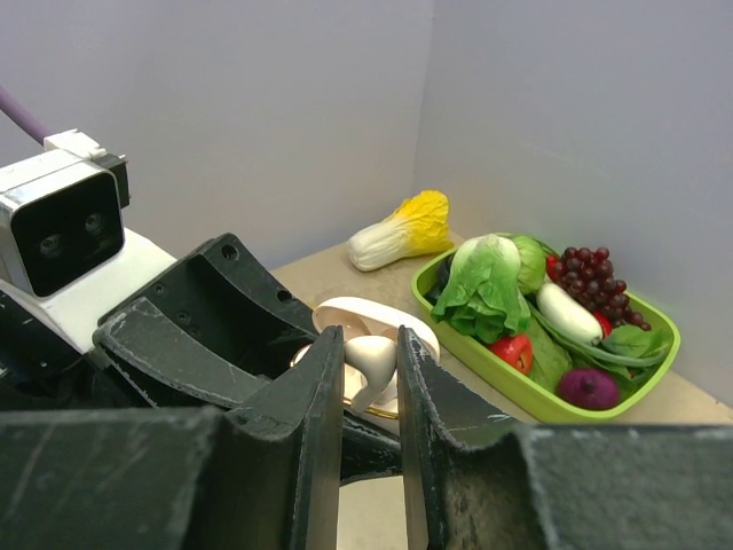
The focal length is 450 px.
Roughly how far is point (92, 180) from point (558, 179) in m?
0.713

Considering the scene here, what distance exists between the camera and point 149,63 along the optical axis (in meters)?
0.579

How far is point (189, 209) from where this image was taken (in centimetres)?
71.7

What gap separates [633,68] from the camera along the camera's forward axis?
590 mm

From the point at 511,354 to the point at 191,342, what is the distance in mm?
512

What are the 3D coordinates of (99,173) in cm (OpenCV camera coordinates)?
(-10.1, -4.0, 16.3)

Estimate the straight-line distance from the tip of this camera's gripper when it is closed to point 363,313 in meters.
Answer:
0.025

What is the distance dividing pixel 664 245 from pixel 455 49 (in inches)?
18.99

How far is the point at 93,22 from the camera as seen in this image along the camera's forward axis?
52.3 centimetres

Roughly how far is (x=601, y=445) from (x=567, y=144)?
762mm

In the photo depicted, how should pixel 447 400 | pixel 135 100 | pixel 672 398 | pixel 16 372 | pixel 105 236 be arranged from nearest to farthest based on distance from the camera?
pixel 447 400
pixel 105 236
pixel 16 372
pixel 135 100
pixel 672 398

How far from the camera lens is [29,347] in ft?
0.702

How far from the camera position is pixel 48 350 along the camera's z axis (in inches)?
8.58

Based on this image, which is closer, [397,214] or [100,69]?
[100,69]

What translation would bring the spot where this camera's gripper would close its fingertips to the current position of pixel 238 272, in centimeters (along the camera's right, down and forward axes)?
(-5.9, -2.2, 4.9)

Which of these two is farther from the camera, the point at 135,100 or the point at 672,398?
the point at 672,398

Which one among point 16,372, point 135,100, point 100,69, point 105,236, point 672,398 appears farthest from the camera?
point 672,398

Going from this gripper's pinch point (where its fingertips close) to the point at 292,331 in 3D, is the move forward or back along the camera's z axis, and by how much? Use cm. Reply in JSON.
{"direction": "forward", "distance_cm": 4.4}

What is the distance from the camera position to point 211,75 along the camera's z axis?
2.077ft

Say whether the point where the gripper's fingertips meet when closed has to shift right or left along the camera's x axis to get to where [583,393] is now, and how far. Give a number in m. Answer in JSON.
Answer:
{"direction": "right", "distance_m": 0.268}

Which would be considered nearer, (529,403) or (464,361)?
(529,403)

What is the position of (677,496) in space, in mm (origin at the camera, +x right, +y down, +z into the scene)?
(21, 15, 30)

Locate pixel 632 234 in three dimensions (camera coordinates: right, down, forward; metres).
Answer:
(0.386, -0.071, 0.671)

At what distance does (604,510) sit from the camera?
0.097 feet

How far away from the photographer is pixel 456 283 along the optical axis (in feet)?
1.962

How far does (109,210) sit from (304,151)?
0.653 m

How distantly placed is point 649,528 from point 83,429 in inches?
1.59
